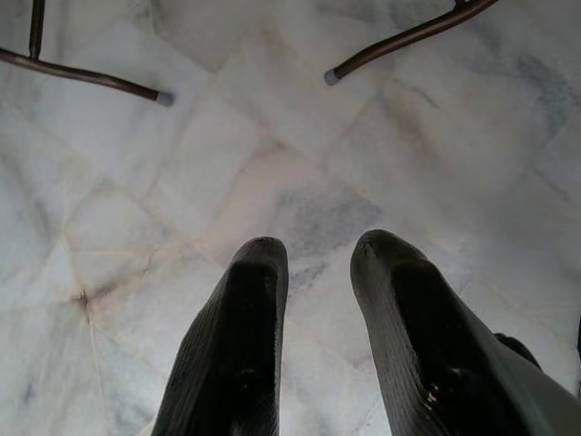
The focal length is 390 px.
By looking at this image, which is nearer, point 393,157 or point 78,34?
point 393,157

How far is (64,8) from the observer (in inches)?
34.69

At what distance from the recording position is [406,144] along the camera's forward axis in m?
0.684

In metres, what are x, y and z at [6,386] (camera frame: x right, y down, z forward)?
(-0.591, 0.351, 0.798)

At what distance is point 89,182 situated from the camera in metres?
0.811

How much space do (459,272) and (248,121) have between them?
0.473 meters

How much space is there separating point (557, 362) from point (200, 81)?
0.818 metres

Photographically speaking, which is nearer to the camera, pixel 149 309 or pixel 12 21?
pixel 149 309

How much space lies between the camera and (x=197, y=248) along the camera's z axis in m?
0.738

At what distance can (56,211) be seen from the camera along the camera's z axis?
2.684 feet

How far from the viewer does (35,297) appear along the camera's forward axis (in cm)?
80.5

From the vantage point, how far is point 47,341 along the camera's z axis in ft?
2.586

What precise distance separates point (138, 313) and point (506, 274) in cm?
66.8

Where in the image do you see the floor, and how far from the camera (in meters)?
(299, 175), 0.716 meters

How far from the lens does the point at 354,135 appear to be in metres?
0.705

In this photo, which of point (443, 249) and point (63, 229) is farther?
point (63, 229)

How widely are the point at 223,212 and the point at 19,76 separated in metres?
0.595

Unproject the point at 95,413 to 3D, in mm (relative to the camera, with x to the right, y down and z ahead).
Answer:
(-381, 384, 749)
